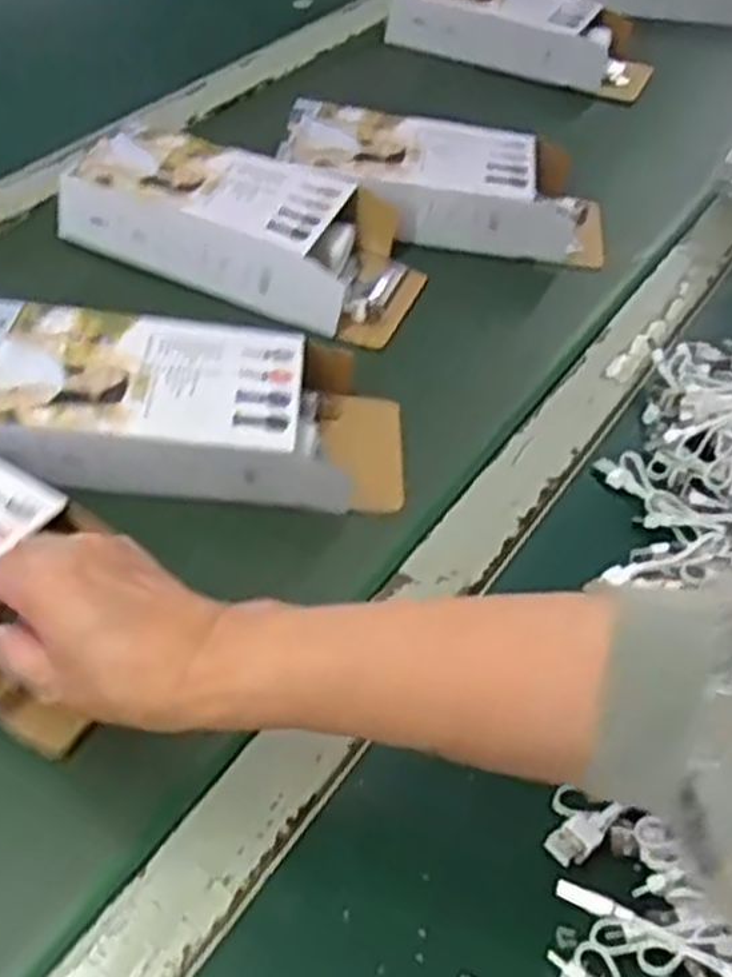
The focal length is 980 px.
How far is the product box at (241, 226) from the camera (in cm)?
70.9
